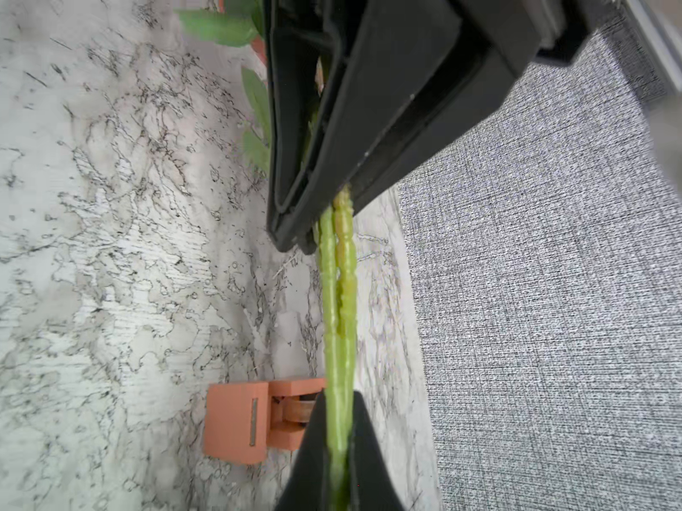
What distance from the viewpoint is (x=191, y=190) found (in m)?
0.251

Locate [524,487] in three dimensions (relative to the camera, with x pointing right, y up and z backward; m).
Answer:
(0.278, -0.326, -0.440)

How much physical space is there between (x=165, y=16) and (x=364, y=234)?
0.353 meters

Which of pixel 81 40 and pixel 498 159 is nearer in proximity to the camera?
pixel 81 40

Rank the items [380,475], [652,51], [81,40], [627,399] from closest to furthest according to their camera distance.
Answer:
1. [380,475]
2. [81,40]
3. [627,399]
4. [652,51]

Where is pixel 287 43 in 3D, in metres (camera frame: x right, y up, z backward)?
(-0.017, 0.062, -0.088)

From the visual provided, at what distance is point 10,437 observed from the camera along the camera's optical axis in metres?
0.144

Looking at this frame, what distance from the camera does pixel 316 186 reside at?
8.1cm

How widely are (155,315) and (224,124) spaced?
0.194 m

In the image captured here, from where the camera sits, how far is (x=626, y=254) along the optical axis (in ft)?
1.479

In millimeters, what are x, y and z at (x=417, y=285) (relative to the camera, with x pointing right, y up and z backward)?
(165, -60, -622)

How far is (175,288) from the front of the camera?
0.222 m

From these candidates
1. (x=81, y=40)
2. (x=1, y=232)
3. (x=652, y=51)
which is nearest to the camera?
(x=1, y=232)

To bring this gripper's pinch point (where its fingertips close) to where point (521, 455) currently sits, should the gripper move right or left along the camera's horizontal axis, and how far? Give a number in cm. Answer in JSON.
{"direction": "right", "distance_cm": 28.1}

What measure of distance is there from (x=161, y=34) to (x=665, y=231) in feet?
2.291

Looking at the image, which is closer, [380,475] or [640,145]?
[380,475]

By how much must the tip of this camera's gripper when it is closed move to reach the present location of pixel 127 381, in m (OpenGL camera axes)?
(-0.138, -0.028, -0.090)

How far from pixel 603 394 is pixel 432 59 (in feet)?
1.841

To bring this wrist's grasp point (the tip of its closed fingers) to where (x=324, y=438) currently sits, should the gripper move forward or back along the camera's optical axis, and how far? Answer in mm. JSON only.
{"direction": "back", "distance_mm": 24}

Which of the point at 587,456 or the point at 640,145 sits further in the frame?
the point at 640,145

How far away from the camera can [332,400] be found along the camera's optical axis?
2.74 inches

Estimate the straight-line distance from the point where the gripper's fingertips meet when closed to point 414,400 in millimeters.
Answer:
463

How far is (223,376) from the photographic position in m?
0.239

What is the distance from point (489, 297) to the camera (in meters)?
0.542

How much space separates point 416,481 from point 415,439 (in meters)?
0.051

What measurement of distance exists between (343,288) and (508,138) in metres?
0.686

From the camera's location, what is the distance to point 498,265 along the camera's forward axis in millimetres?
551
